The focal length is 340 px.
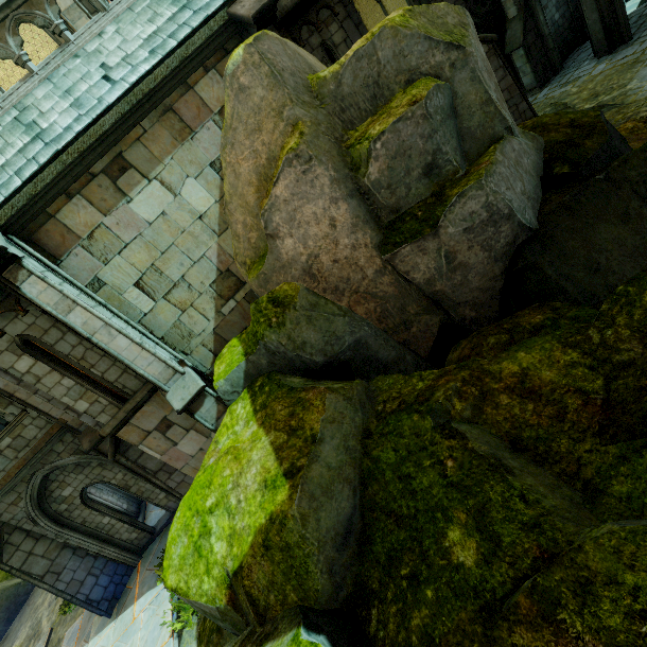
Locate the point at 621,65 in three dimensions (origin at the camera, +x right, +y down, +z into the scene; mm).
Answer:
(12148, -10531, 13712)

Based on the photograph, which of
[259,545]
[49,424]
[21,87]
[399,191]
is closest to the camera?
[259,545]

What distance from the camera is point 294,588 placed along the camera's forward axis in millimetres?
2674

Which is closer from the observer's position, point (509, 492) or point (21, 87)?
point (509, 492)

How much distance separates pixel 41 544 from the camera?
9.92 metres

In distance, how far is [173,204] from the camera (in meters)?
7.68

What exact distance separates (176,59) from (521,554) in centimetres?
926

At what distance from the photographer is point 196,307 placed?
831 cm

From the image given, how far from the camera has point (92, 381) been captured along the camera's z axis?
799cm

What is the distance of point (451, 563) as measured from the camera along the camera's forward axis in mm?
2234

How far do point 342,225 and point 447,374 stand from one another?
10.6ft

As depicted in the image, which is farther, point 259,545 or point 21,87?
point 21,87

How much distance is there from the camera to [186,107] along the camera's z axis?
7409 mm

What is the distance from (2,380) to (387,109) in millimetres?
10889

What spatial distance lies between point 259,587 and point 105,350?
19.9 feet

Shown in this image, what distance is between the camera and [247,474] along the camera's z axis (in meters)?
3.46

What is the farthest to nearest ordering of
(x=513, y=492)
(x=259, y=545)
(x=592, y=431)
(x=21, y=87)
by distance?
(x=21, y=87) > (x=259, y=545) > (x=592, y=431) > (x=513, y=492)

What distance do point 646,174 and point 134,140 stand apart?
9514mm

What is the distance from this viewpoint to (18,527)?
31.9 feet

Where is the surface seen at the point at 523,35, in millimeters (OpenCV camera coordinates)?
(9561, -13744, 16136)

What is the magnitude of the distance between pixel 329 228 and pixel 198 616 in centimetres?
964

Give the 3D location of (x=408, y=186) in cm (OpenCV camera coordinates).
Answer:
(139, -222, 548)

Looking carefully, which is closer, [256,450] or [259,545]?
[259,545]
